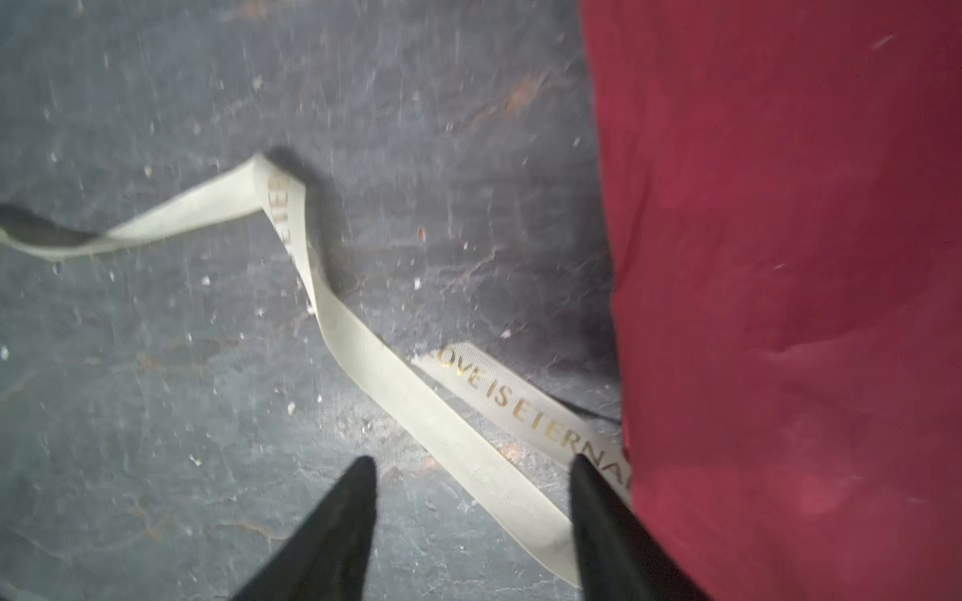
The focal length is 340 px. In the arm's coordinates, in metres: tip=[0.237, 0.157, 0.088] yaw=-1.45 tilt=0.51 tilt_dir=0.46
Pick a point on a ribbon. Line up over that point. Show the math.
Ribbon: at (442, 432)
Where the gripper would land: (498, 393)
Offset right in the image: about -0.031 m
Offset up in the image: about -0.021 m
Image right, in the arm's axes = (cos(yaw), sin(yaw)) = (cos(-1.45), sin(-1.45)) = (0.121, -0.993)
Image up, in the arm's axes = (-sin(yaw), cos(yaw)) = (0.993, 0.121)
Move = offset right * image right + offset up * image up = -0.031 * (0.121, -0.993) + (-0.021) * (0.993, 0.121) = (-0.025, 0.028) m
Goal = tip + move = (0.237, 0.157) + (-0.025, 0.028) = (0.212, 0.185) m
Length of the move = sqrt((-0.025)^2 + 0.028^2) = 0.038 m
Lined up before the move (within 0.02 m)? 0.038 >= 0.02, so no
